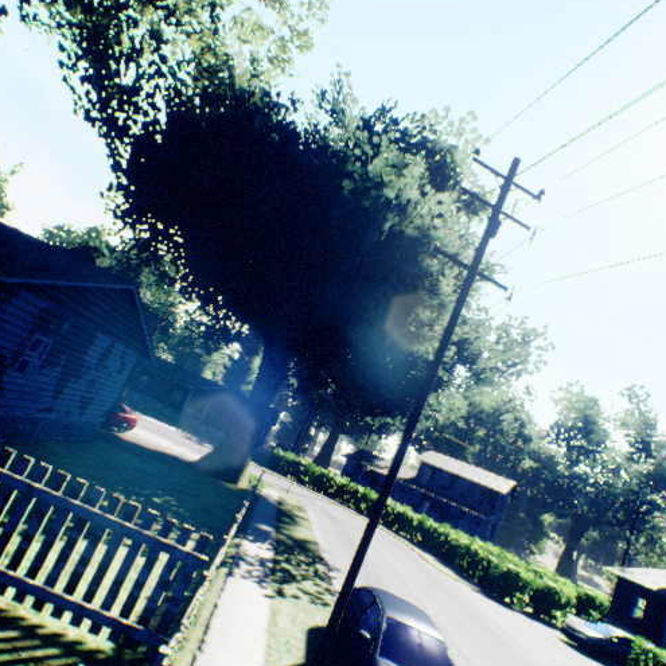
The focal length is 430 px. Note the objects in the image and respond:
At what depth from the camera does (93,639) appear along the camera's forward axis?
19.3 feet

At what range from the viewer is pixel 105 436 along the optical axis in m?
21.9

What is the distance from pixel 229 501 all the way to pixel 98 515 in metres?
14.3

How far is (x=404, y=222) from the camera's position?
65.4ft

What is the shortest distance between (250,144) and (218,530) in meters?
14.8

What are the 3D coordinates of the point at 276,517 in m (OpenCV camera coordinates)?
(-2.71, 8.89, 19.94)

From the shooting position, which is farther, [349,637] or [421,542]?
[421,542]

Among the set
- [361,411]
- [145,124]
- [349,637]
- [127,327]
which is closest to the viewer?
[349,637]

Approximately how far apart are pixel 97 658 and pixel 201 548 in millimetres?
1871

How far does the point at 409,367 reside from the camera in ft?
77.1

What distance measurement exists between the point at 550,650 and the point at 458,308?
17.4 meters

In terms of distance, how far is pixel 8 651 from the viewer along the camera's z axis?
499 centimetres

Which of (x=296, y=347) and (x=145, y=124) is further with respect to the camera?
(x=296, y=347)

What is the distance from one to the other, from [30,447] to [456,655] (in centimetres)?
1506

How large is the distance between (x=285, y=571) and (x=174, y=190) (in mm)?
16647

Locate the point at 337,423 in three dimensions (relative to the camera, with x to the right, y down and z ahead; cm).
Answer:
(74, 1682, 7810)

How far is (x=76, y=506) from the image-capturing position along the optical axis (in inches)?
242

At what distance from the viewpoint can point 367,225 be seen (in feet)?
67.0

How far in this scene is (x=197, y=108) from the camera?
65.1 ft

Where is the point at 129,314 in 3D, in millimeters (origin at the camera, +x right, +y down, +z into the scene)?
(-8621, -732, 18329)

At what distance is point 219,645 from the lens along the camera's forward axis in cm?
696

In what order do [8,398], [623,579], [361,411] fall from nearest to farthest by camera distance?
[8,398]
[361,411]
[623,579]

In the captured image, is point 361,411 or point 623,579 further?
point 623,579
